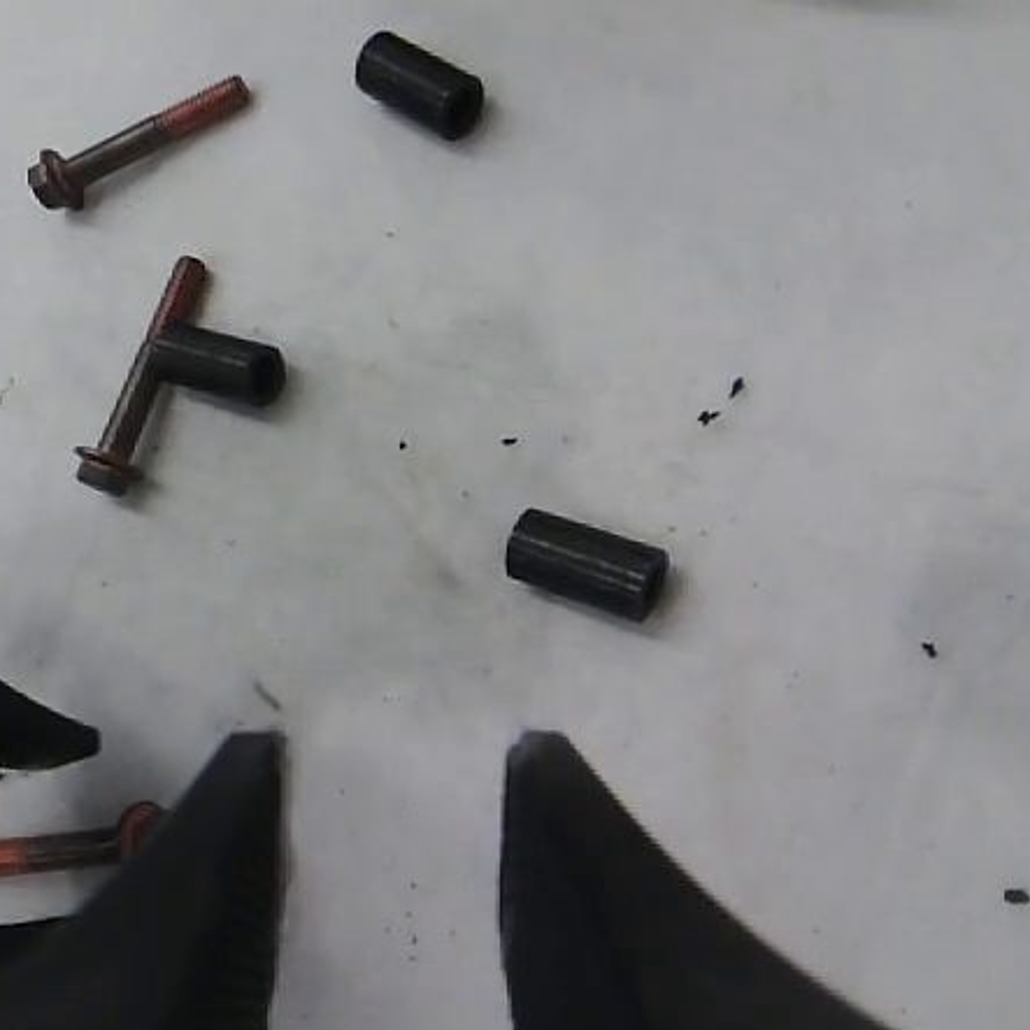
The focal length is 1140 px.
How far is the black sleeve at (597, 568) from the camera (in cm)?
26.1
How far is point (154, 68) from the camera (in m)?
0.372
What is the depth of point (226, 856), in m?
0.088
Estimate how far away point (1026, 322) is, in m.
0.250
